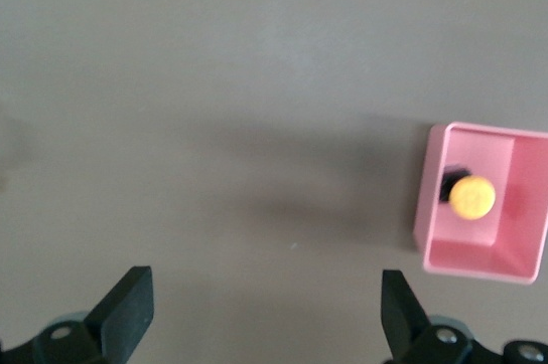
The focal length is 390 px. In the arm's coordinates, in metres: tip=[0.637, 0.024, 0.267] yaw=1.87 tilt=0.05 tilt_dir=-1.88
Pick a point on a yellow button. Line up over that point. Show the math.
Yellow button: pixel (471, 196)
Spot straight below the gripper: (294, 169)
Offset right in the picture ≈ 0.164 m
Offset up in the picture ≈ -0.013 m
Picture right, in the arm's axes = (cos(yaw), sin(yaw)) = (cos(1.87), sin(1.87)) = (-0.295, 0.956)
Picture up, in the arm's axes = (-sin(yaw), cos(yaw)) = (-0.956, -0.295)
Move = offset right · picture right + offset up · picture up = 0.164 · (-0.295, 0.956) + (-0.013) · (-0.956, -0.295) = (-0.036, 0.161) m
Goal = tip + move = (0.637, 0.024) + (-0.036, 0.161) = (0.601, 0.185) m
Length of the move = √((-0.036)² + 0.161²) = 0.165 m
Lined up already (within 0.02 m)? 0.165 ≥ 0.02, so no
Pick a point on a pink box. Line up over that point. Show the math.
Pink box: pixel (497, 246)
Spot straight below the gripper: (294, 169)
Offset right in the picture ≈ 0.226 m
Offset up in the picture ≈ -0.089 m
Picture right, in the arm's axes = (cos(yaw), sin(yaw)) = (cos(1.87), sin(1.87)) = (-0.295, 0.956)
Picture up, in the arm's axes = (-sin(yaw), cos(yaw)) = (-0.956, -0.295)
Move = offset right · picture right + offset up · picture up = 0.226 · (-0.295, 0.956) + (-0.089) · (-0.956, -0.295) = (0.018, 0.242) m
Goal = tip + move = (0.637, 0.024) + (0.018, 0.242) = (0.655, 0.266) m
Length of the move = √(0.018² + 0.242²) = 0.243 m
Lined up already (within 0.02 m)? 0.243 ≥ 0.02, so no
